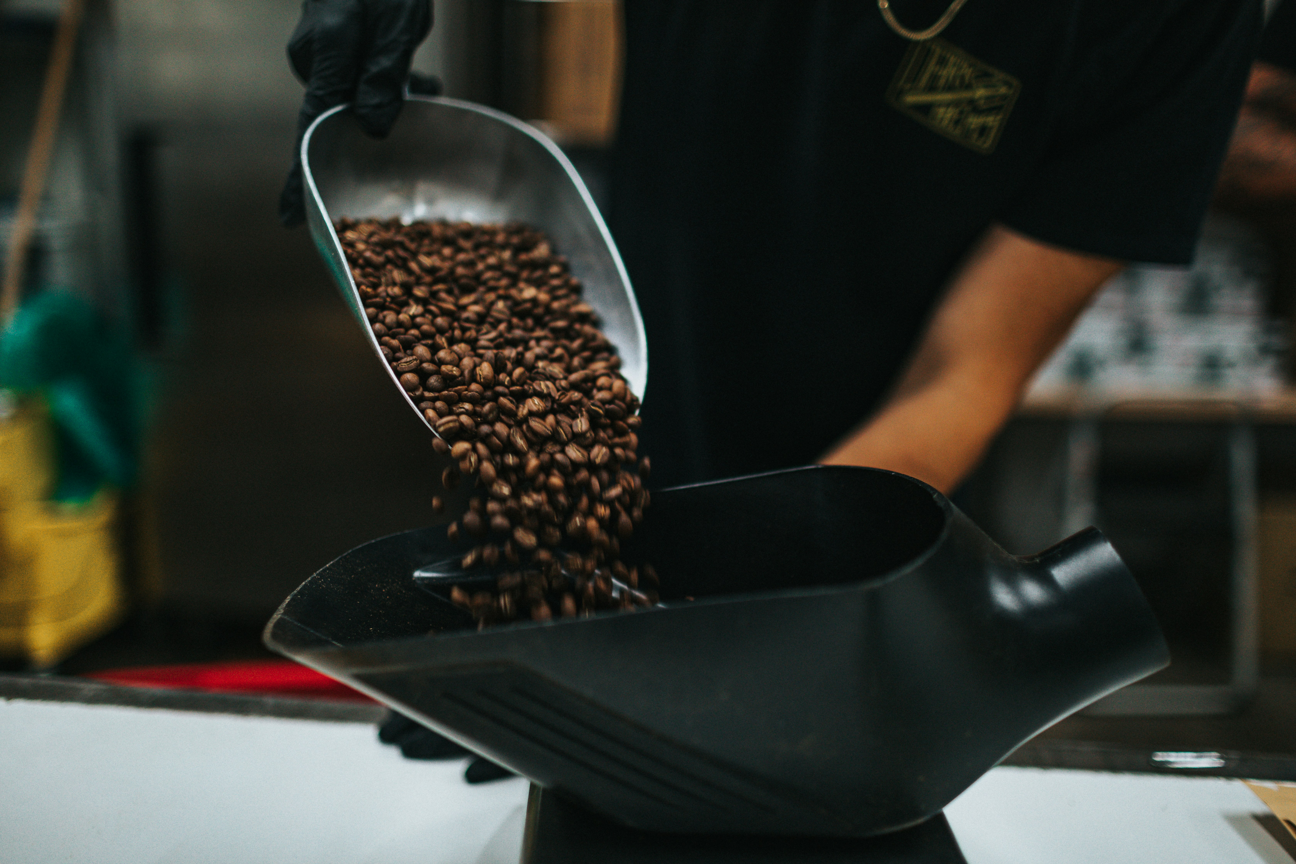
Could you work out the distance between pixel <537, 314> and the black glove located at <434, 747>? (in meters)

About 0.220 m

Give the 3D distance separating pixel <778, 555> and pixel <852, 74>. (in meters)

About 0.342 m

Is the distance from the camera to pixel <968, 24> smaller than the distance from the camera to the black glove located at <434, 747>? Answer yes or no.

No

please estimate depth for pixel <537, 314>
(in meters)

About 0.602 m

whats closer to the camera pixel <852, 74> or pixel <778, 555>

Pixel <778, 555>

